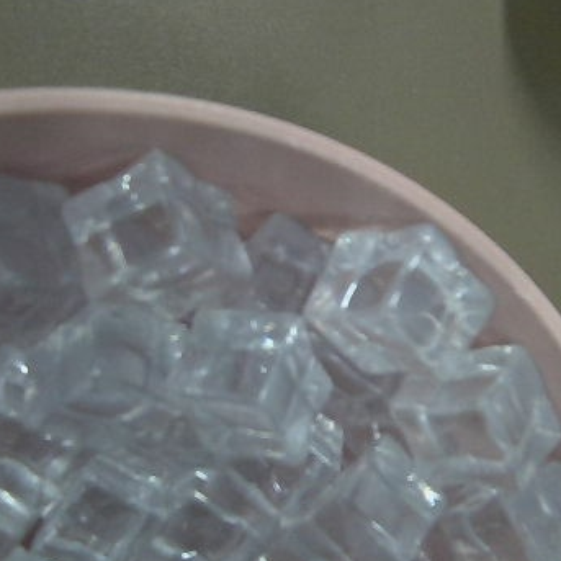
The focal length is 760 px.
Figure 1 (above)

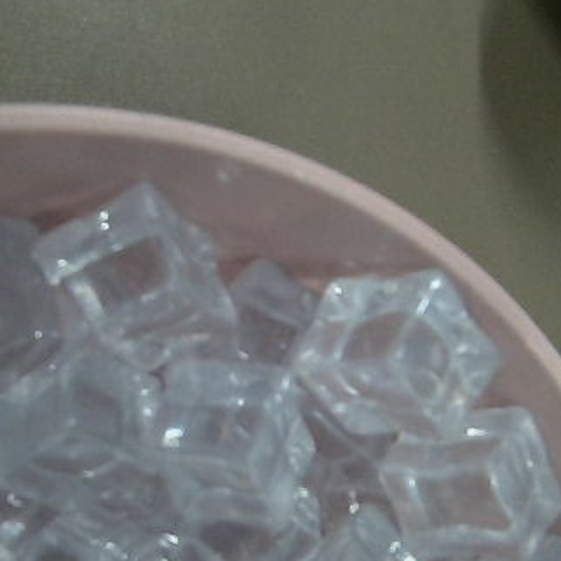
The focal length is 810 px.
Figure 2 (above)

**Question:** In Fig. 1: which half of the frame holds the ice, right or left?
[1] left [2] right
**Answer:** [1]

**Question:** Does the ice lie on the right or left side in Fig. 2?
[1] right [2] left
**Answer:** [1]

